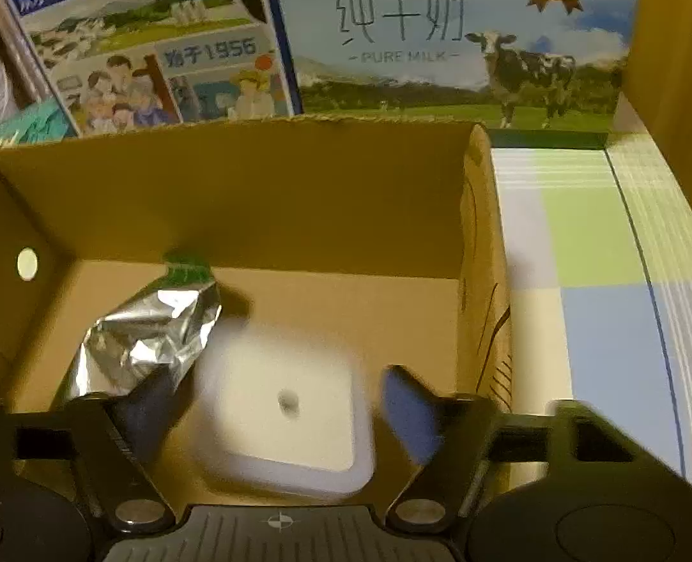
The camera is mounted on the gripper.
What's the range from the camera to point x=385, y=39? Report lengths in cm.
31.8 centimetres
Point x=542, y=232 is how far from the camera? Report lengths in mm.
336 millimetres
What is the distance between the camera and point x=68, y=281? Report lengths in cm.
35.1 centimetres
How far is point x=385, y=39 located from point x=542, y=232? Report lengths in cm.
18.2 centimetres
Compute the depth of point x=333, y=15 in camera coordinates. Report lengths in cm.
30.4 centimetres
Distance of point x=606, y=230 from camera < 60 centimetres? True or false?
True
